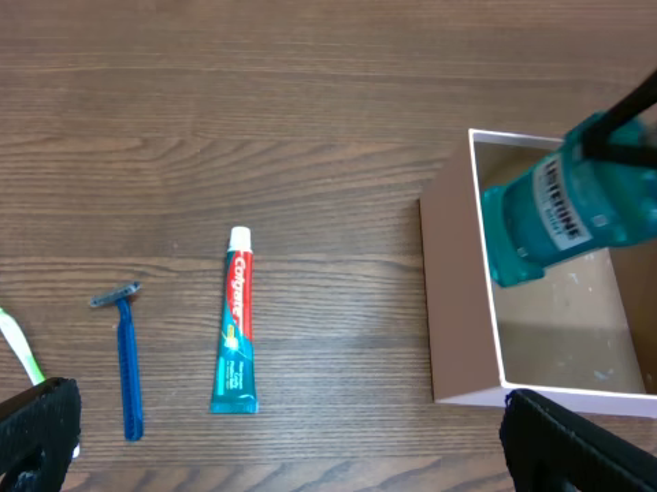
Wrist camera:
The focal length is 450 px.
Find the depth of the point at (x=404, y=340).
Maybe 36.9 centimetres.
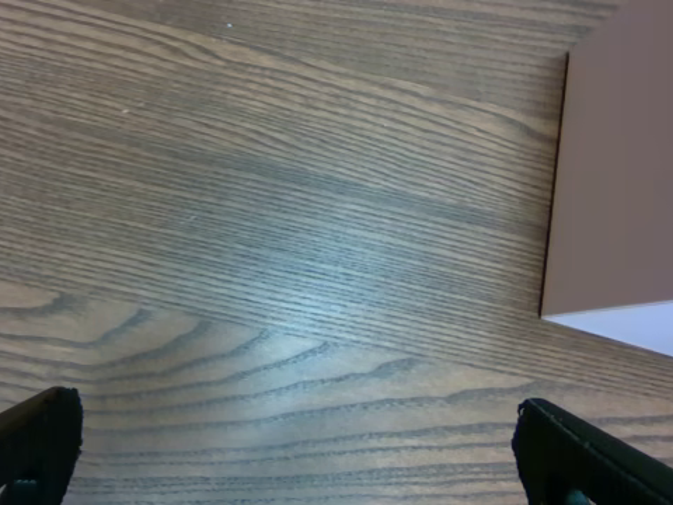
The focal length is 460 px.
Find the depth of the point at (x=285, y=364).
Maybe 22.8 centimetres.
